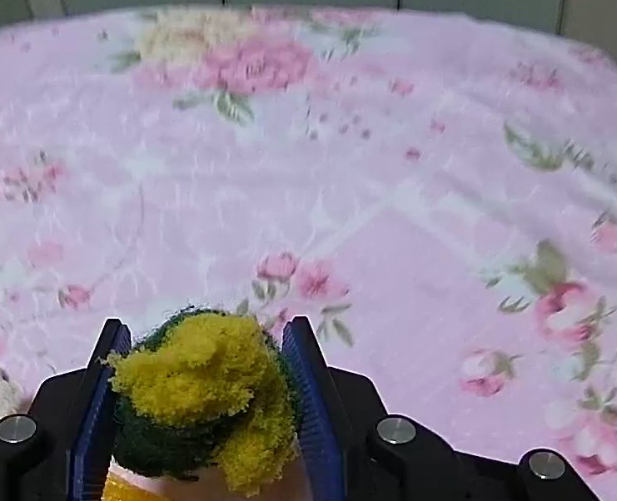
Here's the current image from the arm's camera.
measured depth of the spot at pixel 563,434 (cm) ... 15.9
measured depth of the spot at pixel 376,148 (cm) ... 26.9
measured depth of the spot at pixel 355,81 (cm) ... 31.6
measured depth of the spot at pixel 126,134 (cm) ... 28.2
